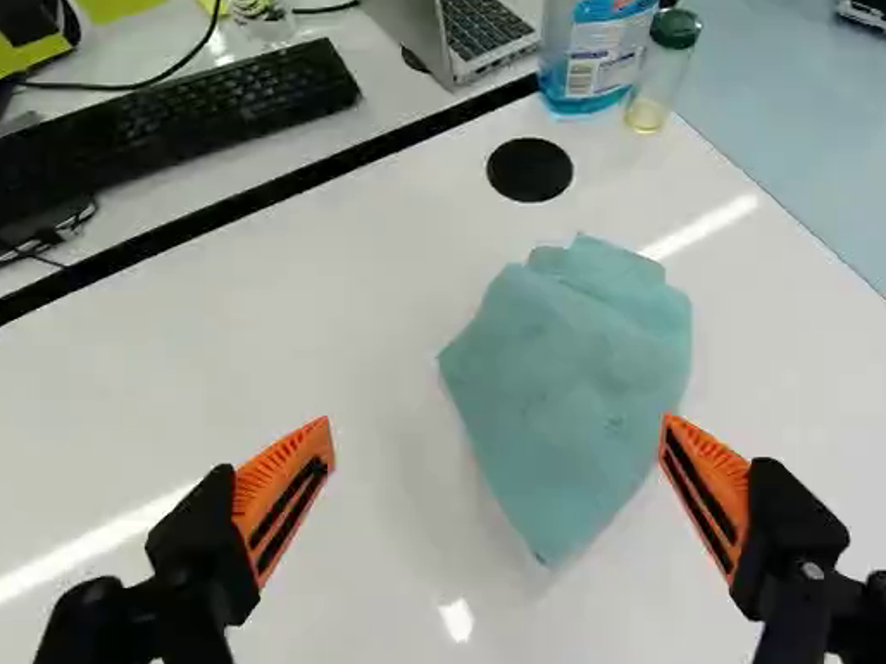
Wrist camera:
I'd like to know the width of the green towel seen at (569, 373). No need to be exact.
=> 21 cm
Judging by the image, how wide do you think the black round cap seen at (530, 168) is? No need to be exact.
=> 9 cm
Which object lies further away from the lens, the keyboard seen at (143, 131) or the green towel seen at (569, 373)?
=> the keyboard
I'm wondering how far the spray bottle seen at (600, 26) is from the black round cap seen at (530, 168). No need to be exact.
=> 14 cm
